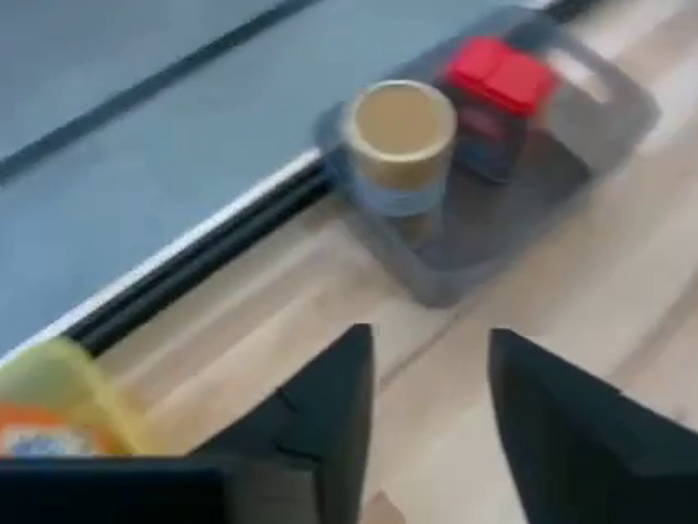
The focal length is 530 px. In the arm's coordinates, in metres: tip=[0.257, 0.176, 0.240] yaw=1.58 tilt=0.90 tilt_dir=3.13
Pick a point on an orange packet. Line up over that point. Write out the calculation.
Orange packet: at (13, 425)
Spot straight below the gripper: (395, 497)
Offset right in the image ≈ -0.181 m
Offset up in the image ≈ 0.020 m
Image right, in the arm's axes = (cos(yaw), sin(yaw)) = (cos(1.58), sin(1.58)) = (-0.009, 1.000)
Image up, in the arm's axes = (-sin(yaw), cos(yaw)) = (-1.000, -0.009)
Move = offset right × image right + offset up × image up = -0.181 × (-0.009, 1.000) + 0.020 × (-1.000, -0.009) = (-0.018, -0.181) m
Goal = tip + move = (0.257, 0.176) + (-0.018, -0.181) = (0.239, -0.005) m
Length of the move = √((-0.018)² + (-0.181)²) = 0.182 m
Lined up already (within 0.02 m)? 0.182 ≥ 0.02, so no
